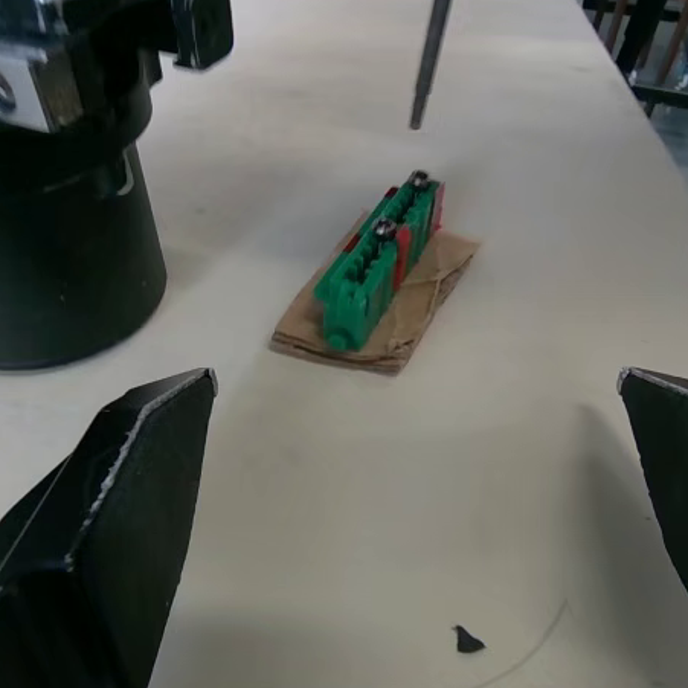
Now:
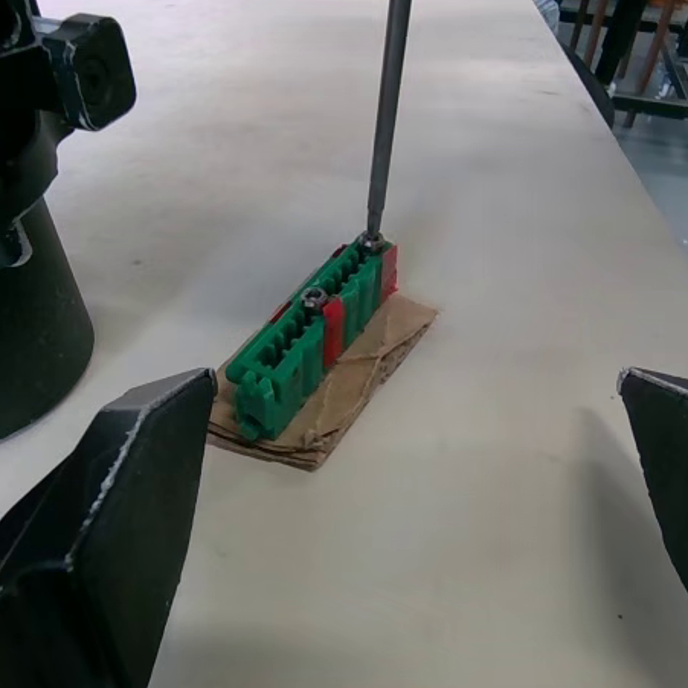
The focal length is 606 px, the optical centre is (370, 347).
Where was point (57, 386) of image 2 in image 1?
[138, 313]
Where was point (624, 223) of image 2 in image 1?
[653, 190]
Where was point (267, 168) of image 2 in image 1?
[316, 130]
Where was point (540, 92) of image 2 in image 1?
[573, 68]
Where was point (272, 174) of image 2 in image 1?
[320, 136]
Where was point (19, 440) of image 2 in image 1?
[106, 358]
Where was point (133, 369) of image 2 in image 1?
[204, 302]
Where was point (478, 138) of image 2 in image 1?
[514, 109]
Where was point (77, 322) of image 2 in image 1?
[155, 257]
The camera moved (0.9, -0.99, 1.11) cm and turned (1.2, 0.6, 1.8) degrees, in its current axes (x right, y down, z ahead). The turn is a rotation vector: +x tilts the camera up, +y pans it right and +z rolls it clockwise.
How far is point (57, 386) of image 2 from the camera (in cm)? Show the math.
Same point in image 1: (138, 313)
Lens distortion: small
Without the rotation = (138, 313) rotated by (-1.2, -0.6, -1.8) degrees = (130, 333)
Parallax in x = 130 - 57 = 73 px
Pixels from centre = 130 - 370 = -240 px
Depth = (focal length · move right - pixels from centre · move ahead) / parallax = (606 · 0.9 - (-240) · 1.11) / 73 = (545.4 - (-266.4)) / 73 = 811.8 / 73 = 11.1 cm
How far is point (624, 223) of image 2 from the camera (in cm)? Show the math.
Same point in image 1: (653, 190)
Lens distortion: small
Without the rotation = (653, 190) rotated by (-1.2, -0.6, -1.8) degrees = (639, 196)
Parallax in y = 196 - 223 = -27 px
Pixels from centre = 196 - 347 = -151 px
Depth = (focal length · move down - pixels from centre · move ahead) / parallax = (606 · (-0.99) - (-151) · 1.11) / (-27) = (-599.94 - (-167.61)) / (-27) = -432.33 / (-27) = 16.0 cm
